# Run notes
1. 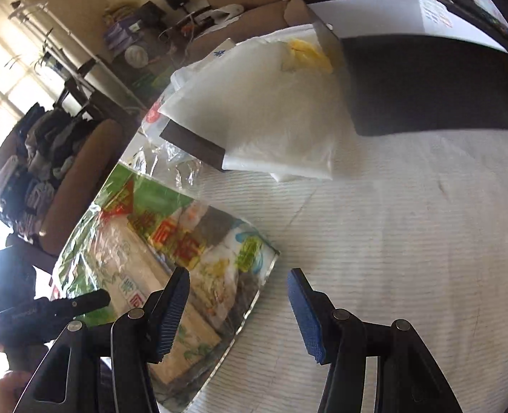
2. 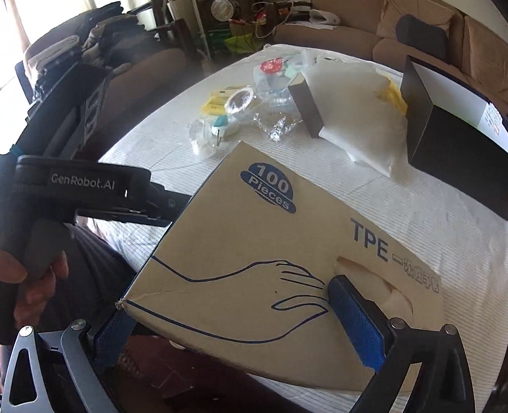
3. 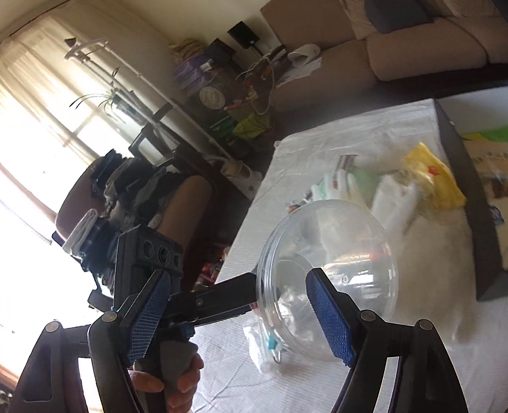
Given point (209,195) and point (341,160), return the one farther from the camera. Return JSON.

{"estimate": "point (209,195)"}

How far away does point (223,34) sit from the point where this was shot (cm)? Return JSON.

{"estimate_cm": 145.1}

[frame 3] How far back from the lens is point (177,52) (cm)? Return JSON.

{"estimate_cm": 149.8}

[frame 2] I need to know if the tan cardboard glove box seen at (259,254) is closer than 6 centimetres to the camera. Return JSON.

{"estimate": false}

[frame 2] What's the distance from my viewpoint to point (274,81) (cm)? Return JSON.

{"estimate_cm": 34.9}

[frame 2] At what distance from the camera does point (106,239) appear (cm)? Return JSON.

{"estimate_cm": 27.6}

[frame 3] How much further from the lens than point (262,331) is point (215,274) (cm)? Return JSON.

{"estimate_cm": 64.6}

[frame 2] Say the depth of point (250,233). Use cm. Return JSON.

{"estimate_cm": 11.1}

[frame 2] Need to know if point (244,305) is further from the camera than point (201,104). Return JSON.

{"estimate": false}

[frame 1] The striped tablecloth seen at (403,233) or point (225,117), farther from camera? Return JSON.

{"estimate": "point (225,117)"}

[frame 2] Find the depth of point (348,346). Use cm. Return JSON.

{"estimate_cm": 9.7}

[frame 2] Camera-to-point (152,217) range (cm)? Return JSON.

{"estimate_cm": 11.5}

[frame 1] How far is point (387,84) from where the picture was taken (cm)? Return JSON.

{"estimate_cm": 14.6}

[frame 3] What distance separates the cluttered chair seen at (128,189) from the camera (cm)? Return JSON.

{"estimate_cm": 97.0}

